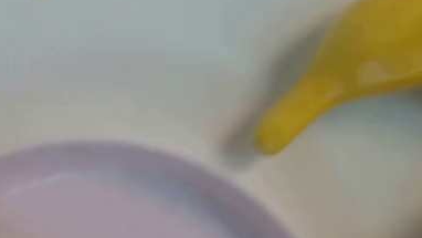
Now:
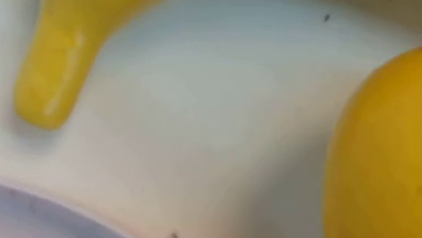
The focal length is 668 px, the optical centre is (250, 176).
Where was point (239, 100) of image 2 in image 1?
[391, 170]
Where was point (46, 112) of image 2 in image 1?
[279, 138]
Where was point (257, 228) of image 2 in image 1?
out of view
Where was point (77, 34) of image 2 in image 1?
[323, 96]
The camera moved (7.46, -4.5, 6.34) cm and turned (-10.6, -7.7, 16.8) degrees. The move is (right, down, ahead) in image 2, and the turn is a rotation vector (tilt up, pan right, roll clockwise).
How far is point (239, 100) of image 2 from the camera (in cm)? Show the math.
Same point in image 1: (391, 170)
Lens distortion: small
Without the rotation = (391, 170) rotated by (10.6, 7.7, -16.8) degrees = (465, -14)
Disparity in x = 465 − 239 = 226 px
Pixels from centre = 465 − 250 = 215 px
Depth = (focal length × move right − pixels from centre × move ahead) ÷ disparity = (668 × 7.46 − 215 × 6.34) ÷ 226 = (4983.28 − 1363.1) ÷ 226 = 3620.18 ÷ 226 = 16.0 cm
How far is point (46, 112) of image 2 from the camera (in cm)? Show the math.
Same point in image 1: (279, 138)
Lens distortion: small
Without the rotation = (279, 138) rotated by (10.6, 7.7, -16.8) degrees = (340, -9)
Disparity in x = 340 − 46 = 294 px
Pixels from centre = 340 − 250 = 90 px
Depth = (focal length × move right − pixels from centre × move ahead) ÷ disparity = (668 × 7.46 − 90 × 6.34) ÷ 294 = (4983.28 − 570.6) ÷ 294 = 4412.68 ÷ 294 = 15.0 cm
